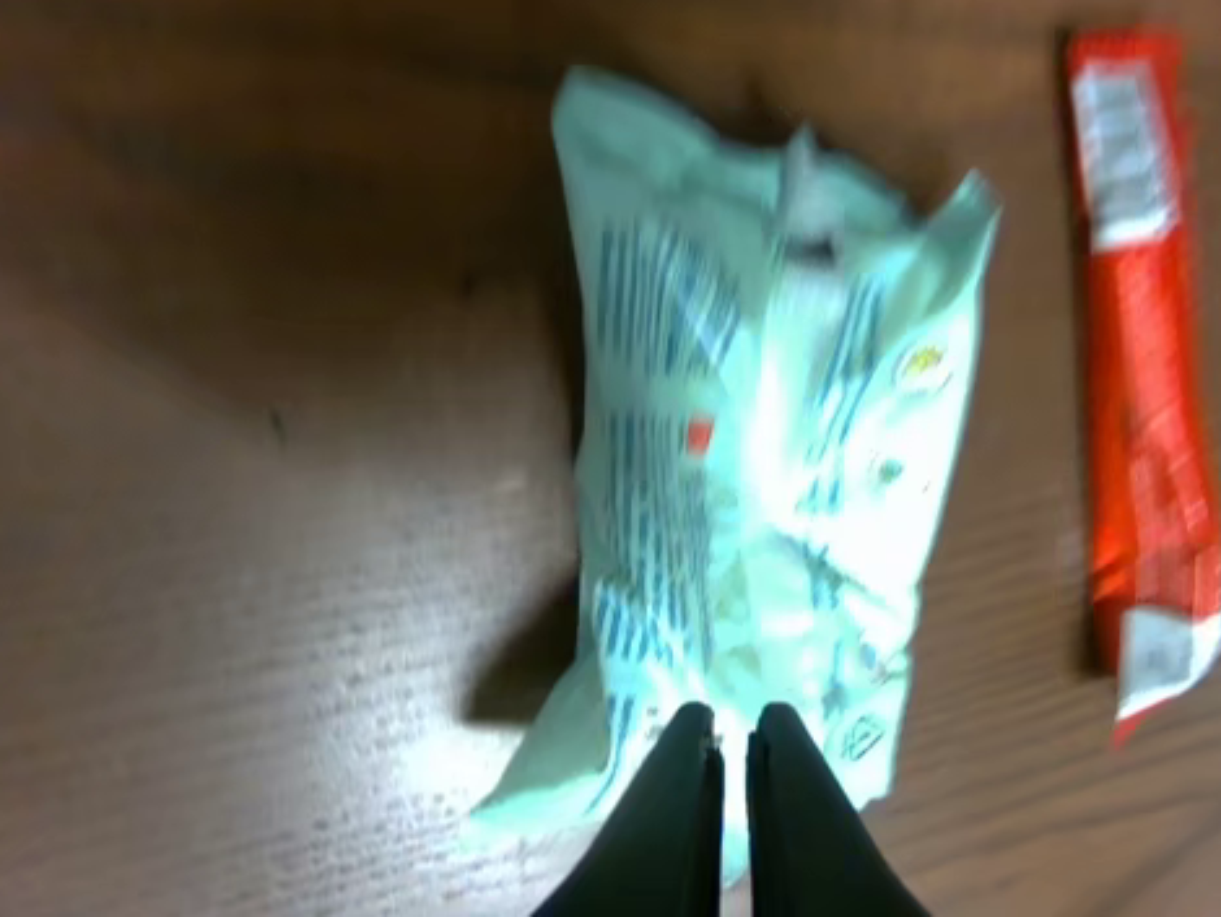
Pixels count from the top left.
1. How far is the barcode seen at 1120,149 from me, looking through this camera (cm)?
Somewhere near 16.8 cm.
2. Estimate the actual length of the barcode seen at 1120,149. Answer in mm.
I make the barcode seen at 1120,149 about 35 mm.
